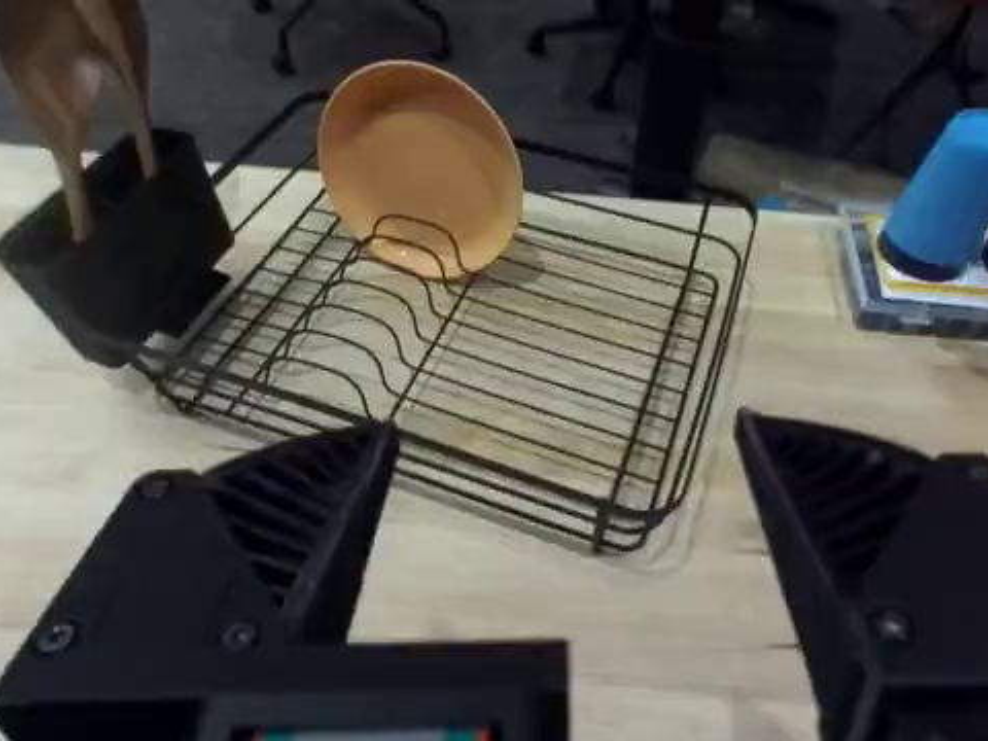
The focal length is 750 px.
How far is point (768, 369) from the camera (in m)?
0.602
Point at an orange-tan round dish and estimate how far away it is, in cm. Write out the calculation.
Location: (420, 169)
Edge pixels: (419, 62), (419, 276)
Size in pixels = 276 - 62 = 214 px
True size ≈ 17.1 cm
Distance from the camera = focal length * true size / size in pixels = 750 * 17.1 / 214 = 59.9 cm
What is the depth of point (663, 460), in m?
0.544
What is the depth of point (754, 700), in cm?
44.5
